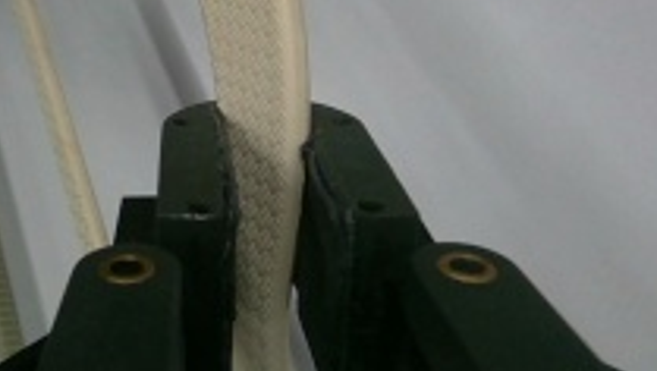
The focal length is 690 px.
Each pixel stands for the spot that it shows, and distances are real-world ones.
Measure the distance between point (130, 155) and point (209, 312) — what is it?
11.5 cm

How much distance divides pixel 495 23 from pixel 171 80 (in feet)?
0.291

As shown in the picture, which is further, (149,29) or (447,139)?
(149,29)

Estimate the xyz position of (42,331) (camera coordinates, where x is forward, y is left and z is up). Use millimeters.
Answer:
(159, 69, -36)

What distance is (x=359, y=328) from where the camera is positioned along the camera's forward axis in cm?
7.7

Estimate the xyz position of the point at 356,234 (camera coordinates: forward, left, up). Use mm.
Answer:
(72, -3, -5)

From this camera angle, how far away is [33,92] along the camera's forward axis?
18.8 centimetres

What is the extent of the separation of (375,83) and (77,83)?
0.279 ft

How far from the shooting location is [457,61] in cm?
18.5

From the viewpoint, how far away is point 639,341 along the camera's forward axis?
156 millimetres

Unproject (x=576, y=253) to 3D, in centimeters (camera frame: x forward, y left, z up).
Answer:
(16.4, -5.3, -1.4)

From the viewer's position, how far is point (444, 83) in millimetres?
182

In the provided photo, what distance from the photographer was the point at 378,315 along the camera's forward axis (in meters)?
0.077

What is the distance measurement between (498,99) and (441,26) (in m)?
0.026

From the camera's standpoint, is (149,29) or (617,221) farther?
(149,29)

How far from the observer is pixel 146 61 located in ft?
0.625

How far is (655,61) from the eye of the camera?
183 mm

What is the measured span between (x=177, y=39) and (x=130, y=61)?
0.050 ft

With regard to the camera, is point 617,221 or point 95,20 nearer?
point 617,221

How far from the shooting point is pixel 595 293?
0.525ft

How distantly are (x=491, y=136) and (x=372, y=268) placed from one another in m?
0.109
